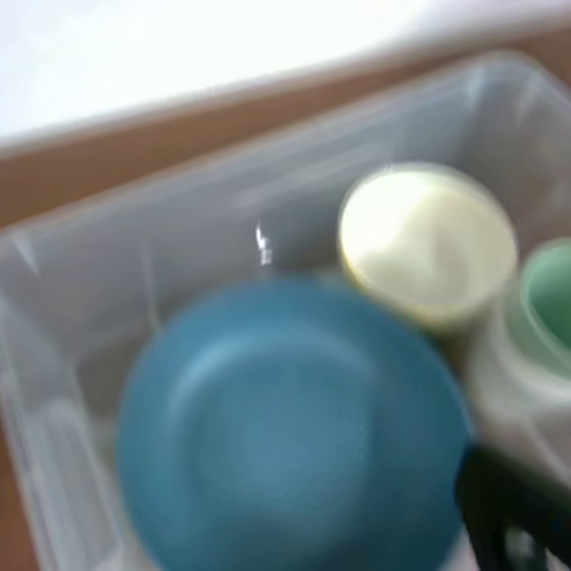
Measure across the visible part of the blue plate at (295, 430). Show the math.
True size ≈ 20.4 cm
Opposite edges: (119, 425), (468, 425)
Size in the image = 468 - 119 = 349 px
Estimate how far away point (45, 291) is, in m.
0.336
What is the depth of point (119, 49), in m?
0.473
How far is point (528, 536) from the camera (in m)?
0.076
